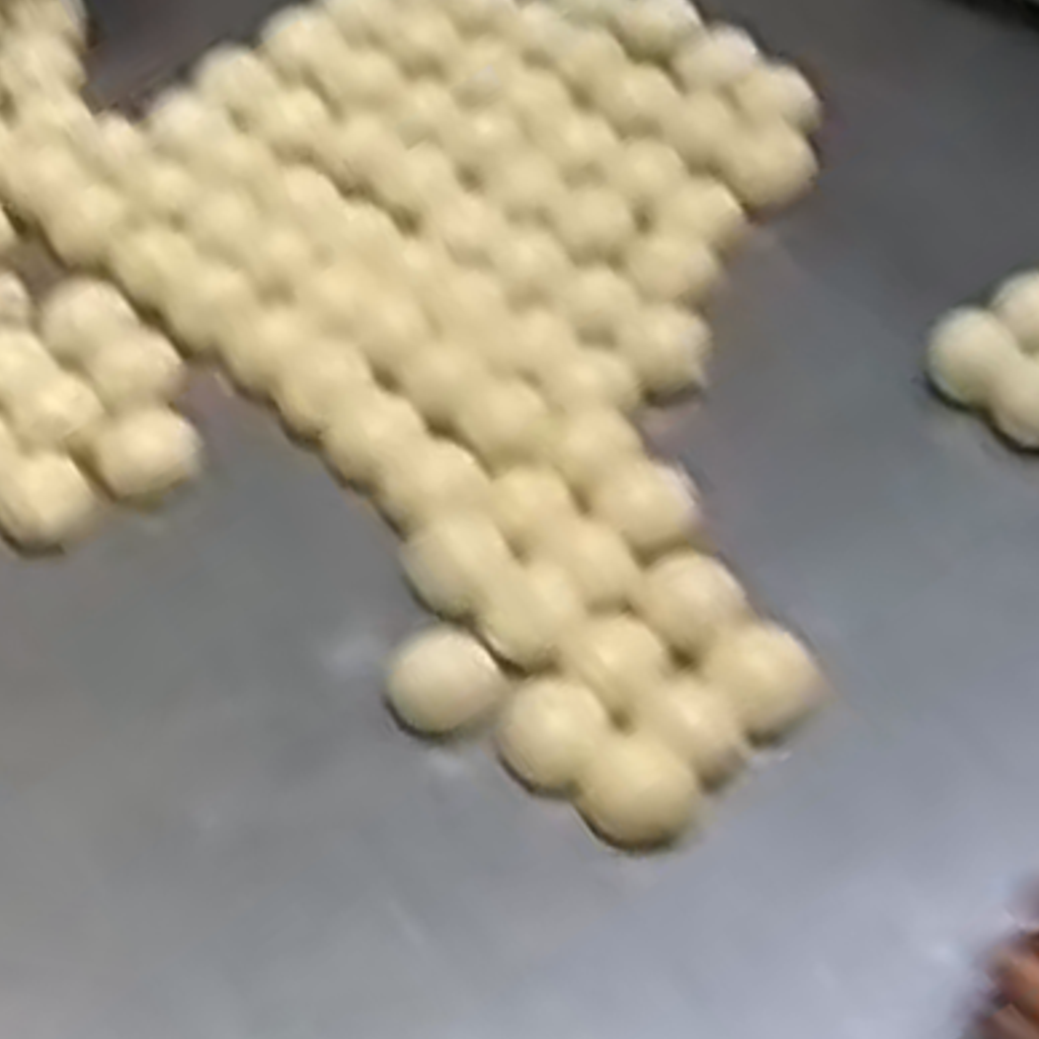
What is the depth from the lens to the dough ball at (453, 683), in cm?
84.4
